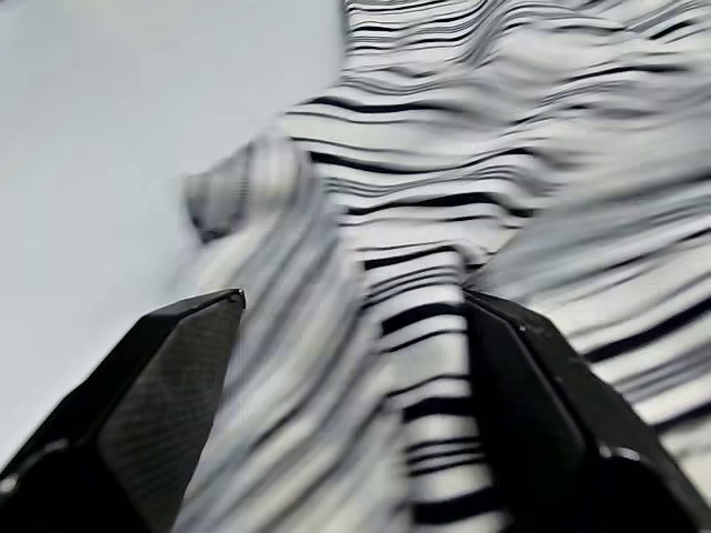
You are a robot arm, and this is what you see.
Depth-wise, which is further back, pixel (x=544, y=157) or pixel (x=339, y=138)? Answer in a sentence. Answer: That's pixel (x=339, y=138).
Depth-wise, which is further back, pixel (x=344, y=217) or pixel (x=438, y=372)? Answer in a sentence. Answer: That's pixel (x=344, y=217).
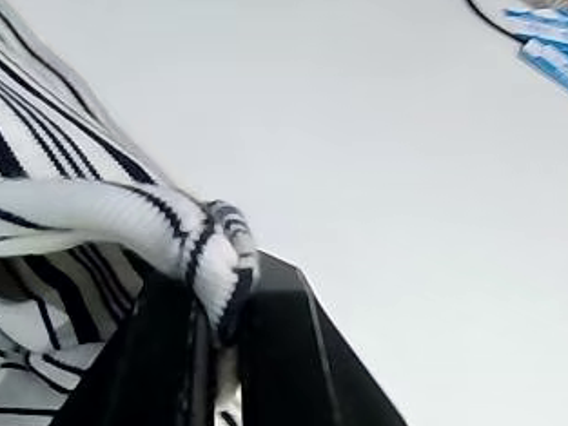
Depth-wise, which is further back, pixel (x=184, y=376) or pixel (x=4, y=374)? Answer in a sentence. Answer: That's pixel (x=4, y=374).
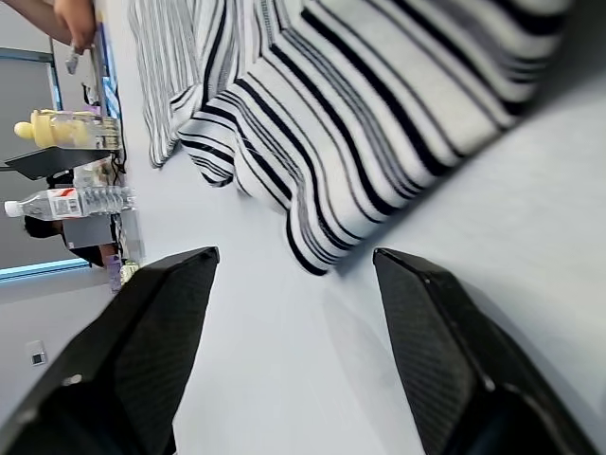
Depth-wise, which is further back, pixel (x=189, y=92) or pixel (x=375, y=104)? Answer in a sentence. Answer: That's pixel (x=189, y=92).
